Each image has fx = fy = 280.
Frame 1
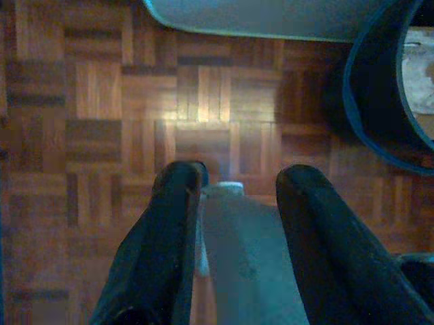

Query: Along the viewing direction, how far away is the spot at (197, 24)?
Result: 56.6 cm
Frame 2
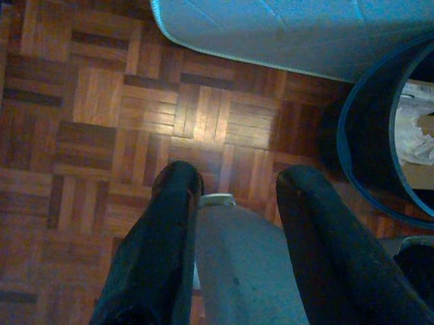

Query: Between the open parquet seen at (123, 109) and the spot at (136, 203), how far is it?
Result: 21.3 cm
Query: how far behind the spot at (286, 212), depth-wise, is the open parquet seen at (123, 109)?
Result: 51.3 cm
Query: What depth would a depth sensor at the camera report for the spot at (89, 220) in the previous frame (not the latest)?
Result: 61.7 cm
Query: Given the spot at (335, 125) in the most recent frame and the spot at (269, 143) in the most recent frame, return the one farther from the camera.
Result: the spot at (269, 143) in the most recent frame
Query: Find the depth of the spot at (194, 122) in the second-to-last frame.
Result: 62.5 cm
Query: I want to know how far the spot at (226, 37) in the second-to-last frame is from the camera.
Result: 61.3 cm
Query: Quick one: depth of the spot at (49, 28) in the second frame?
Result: 58.7 cm
